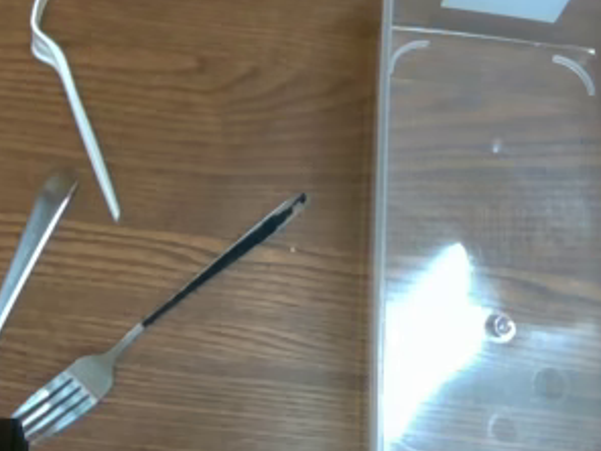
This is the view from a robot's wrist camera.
Tell me the distance from the viewpoint to pixel (364, 15). Report lengths in mm.
Answer:
About 456 millimeters.
Tell me the distance from the viewpoint to pixel (474, 431). Report lengths in mm.
Answer:
About 368 millimeters.
Tell me the distance from the viewpoint to pixel (250, 342). Report lengths in mm.
Answer:
About 377 millimeters.
Tell me the distance from the viewpoint to pixel (549, 96). Report lengths in mm.
Answer:
About 443 millimeters.
Tell me the distance from the viewpoint to pixel (51, 157). Report lengths in mm.
Answer:
About 408 millimeters.
Tell me the distance from the viewpoint to pixel (530, 9). Report lengths in mm.
Answer:
About 426 millimeters.
From where this photo was taken, how far away is pixel (228, 283) in mm?
Answer:
About 388 millimeters.
Quick check: how far is pixel (228, 283) from pixel (364, 15) in mm?
Answer:
About 211 millimeters.
